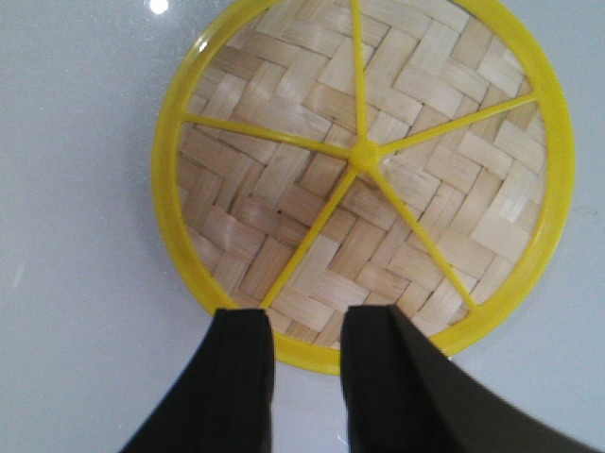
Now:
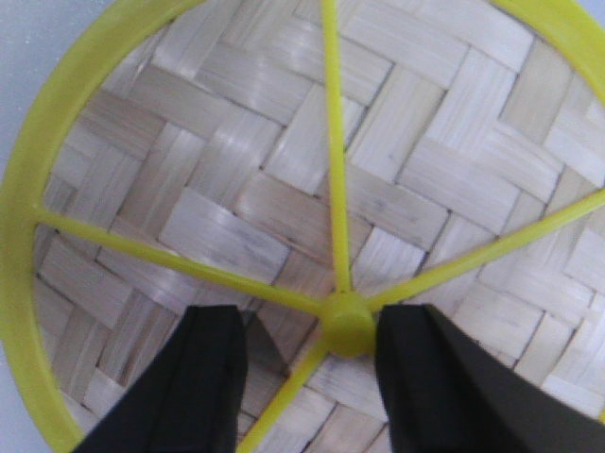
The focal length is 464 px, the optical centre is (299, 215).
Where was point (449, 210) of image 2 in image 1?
[423, 103]
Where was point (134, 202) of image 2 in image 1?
[243, 103]
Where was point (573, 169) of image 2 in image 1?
[495, 86]
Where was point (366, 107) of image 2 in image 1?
[375, 48]
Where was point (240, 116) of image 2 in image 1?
[304, 55]
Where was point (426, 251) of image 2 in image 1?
[410, 125]
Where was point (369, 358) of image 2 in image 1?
[376, 185]
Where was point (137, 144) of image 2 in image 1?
[246, 72]
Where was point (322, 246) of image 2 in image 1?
[350, 121]
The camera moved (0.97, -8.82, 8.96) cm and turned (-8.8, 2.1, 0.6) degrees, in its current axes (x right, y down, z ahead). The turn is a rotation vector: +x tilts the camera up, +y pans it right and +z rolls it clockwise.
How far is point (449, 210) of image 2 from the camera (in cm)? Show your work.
In image 1: (423, 103)
Lens distortion: small
With the camera's turn undone = (423, 103) rotated by (8.8, -2.1, -0.6) degrees = (409, 24)
Shift in y = 24 − 210 = -186 px
Pixels from centre = 24 − 215 = -191 px
Depth = (focal length × move down − pixels from centre × move ahead) / shift = (464 × (-8.82) − (-191) × 8.96) / (-186) = (-4092.48 − (-1711.36)) / (-186) = -2381.12 / (-186) = 12.8 cm
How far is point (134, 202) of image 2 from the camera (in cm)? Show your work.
In image 1: (243, 103)
Lens distortion: small
With the camera's turn undone = (243, 103) rotated by (8.8, -2.1, -0.6) degrees = (221, 24)
Shift in y = 24 − 202 = -178 px
Pixels from centre = 24 − 215 = -191 px
Depth = (focal length × move down − pixels from centre × move ahead) / shift = (464 × (-8.82) − (-191) × 8.96) / (-178) = (-4092.48 − (-1711.36)) / (-178) = -2381.12 / (-178) = 13.4 cm
